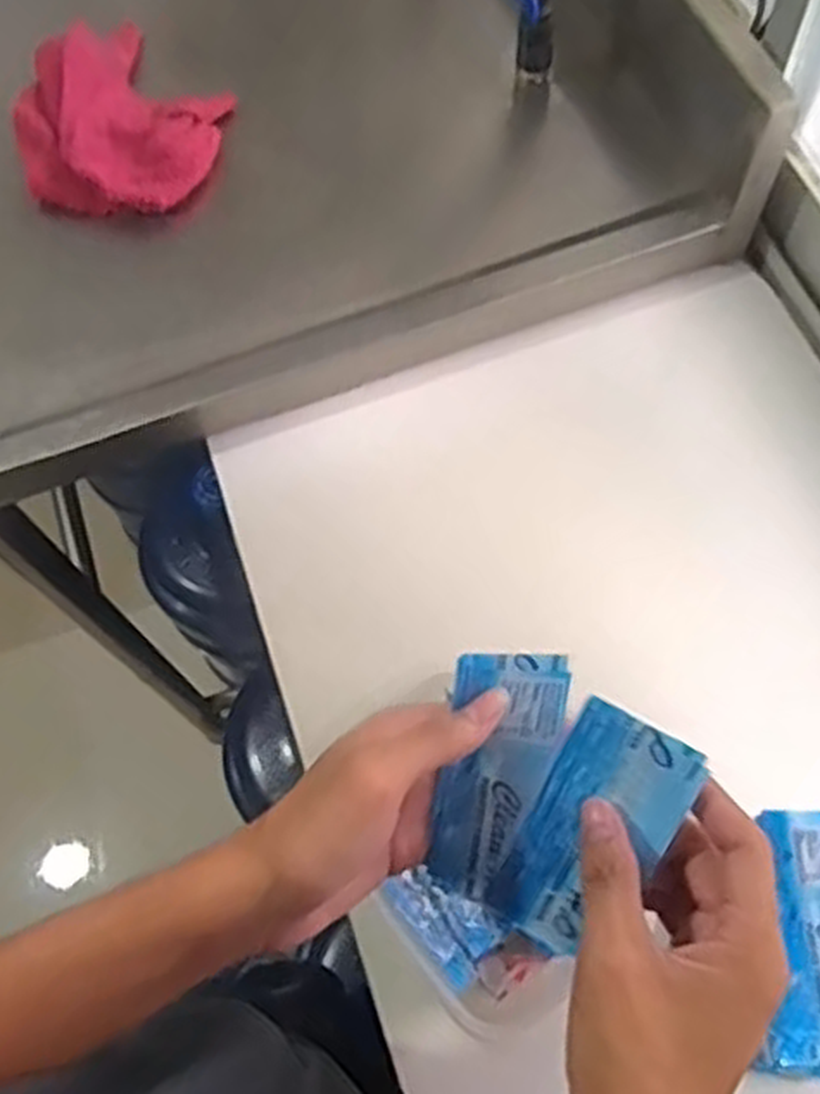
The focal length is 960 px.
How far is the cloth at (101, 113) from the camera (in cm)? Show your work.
Edge pixels: (12, 113), (233, 113)
Actual size ~ 17.1 cm
Size in pixels = 233 - 12 = 221 px
Distance = focal length * actual size / size in pixels = 960 * 17.1 / 221 = 74.3 cm
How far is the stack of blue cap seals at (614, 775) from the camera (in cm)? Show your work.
Edge pixels: (654, 726), (536, 948)
Actual size ~ 9.7 cm
Size in pixels = sqrt((654 - 536)**2 + (948 - 726)**2) = 251 px
Distance = focal length * actual size / size in pixels = 960 * 9.7 / 251 = 37.1 cm
